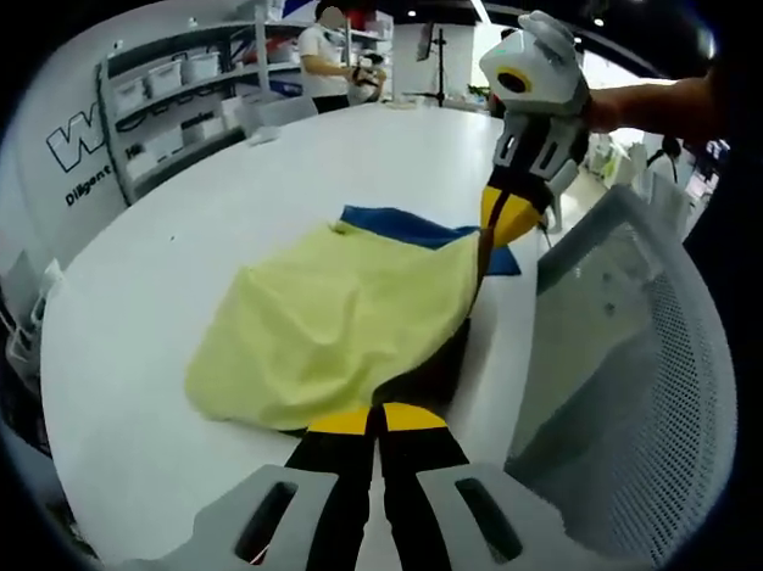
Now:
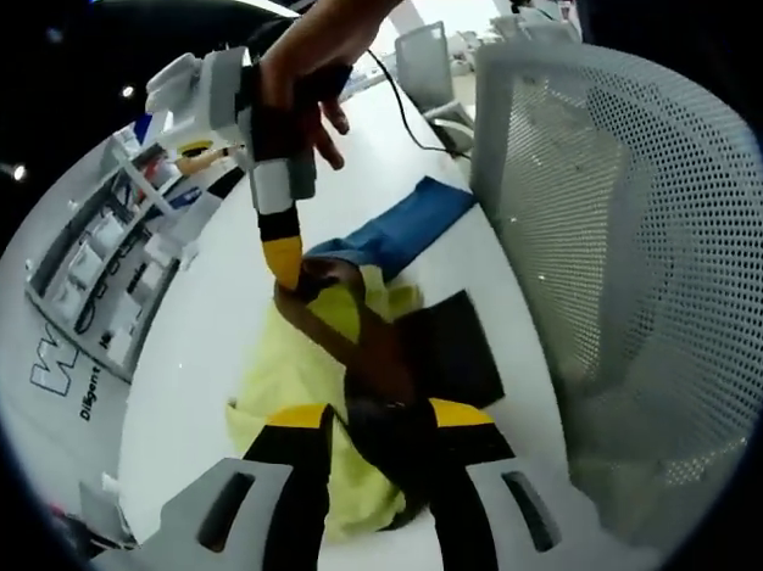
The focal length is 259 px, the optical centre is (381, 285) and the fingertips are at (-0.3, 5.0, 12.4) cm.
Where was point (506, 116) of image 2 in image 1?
[600, 236]
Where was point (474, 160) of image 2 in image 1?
[556, 247]
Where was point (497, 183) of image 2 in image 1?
[562, 272]
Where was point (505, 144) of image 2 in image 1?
[585, 252]
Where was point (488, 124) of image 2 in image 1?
[584, 231]
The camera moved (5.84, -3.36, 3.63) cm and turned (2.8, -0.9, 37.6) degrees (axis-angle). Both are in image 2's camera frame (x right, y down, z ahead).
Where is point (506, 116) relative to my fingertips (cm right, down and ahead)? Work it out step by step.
In image 1: (600, 236)
Lens distortion: too large to triangulate
Depth by eye ≈ 18.7 cm
Right of the camera ≈ 11.9 cm
Down from the camera ≈ -16.2 cm
Offset = (right, down, depth) − fingertips = (11.9, -16.2, 18.7) − (-0.3, 5.0, 12.4) = (12.2, -21.2, 6.3) cm
Would closing now pinch that exact spot? no
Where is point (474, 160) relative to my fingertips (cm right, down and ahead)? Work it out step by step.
In image 1: (556, 247)
Lens distortion: too large to triangulate
Depth by eye ≈ 25.4 cm
Right of the camera ≈ 10.5 cm
Down from the camera ≈ -14.2 cm
Offset = (right, down, depth) − fingertips = (10.5, -14.2, 25.4) − (-0.3, 5.0, 12.4) = (10.8, -19.2, 13.0) cm
Would closing now pinch that exact spot? no
